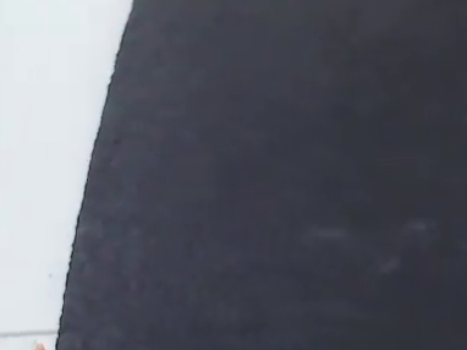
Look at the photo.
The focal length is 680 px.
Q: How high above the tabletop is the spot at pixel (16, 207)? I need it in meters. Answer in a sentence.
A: The spot at pixel (16, 207) is 0.000 meters above the tabletop.
